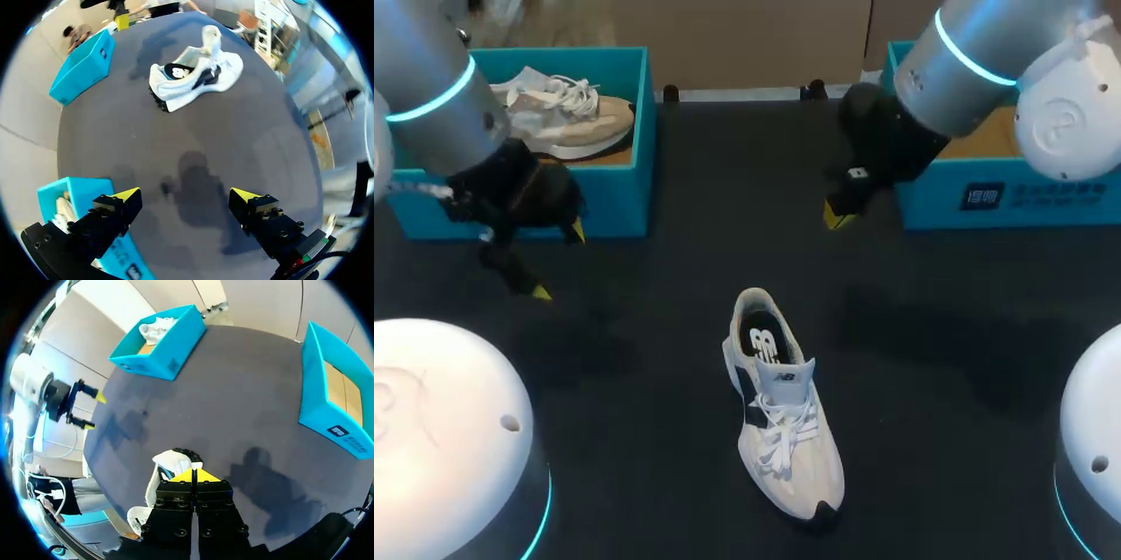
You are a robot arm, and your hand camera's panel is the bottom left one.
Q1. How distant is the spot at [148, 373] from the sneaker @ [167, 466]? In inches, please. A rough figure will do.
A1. 15 in

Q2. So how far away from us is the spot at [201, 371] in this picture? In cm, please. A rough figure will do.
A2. 38 cm

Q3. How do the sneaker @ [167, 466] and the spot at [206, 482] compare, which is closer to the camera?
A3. The spot at [206, 482]

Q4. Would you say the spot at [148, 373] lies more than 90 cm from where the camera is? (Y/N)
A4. N

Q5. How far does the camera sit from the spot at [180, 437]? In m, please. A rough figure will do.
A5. 0.35 m

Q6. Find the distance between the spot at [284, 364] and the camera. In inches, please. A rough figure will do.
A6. 11 in

